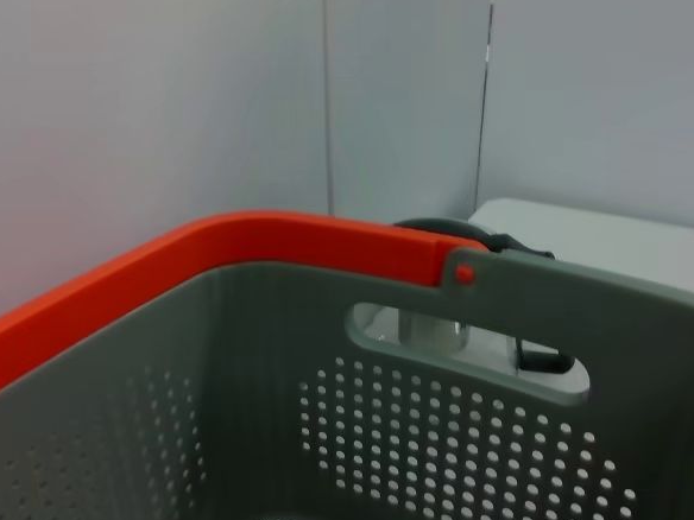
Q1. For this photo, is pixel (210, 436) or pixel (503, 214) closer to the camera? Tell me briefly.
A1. Looking at pixel (210, 436) and pixel (503, 214), the camera sits closer to pixel (210, 436).

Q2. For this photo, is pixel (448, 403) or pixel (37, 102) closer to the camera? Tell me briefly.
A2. Looking at pixel (448, 403) and pixel (37, 102), the camera sits closer to pixel (37, 102).

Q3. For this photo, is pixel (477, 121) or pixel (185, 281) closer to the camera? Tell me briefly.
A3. Looking at pixel (477, 121) and pixel (185, 281), the camera sits closer to pixel (185, 281).

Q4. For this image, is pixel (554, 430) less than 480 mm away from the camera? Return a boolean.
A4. true

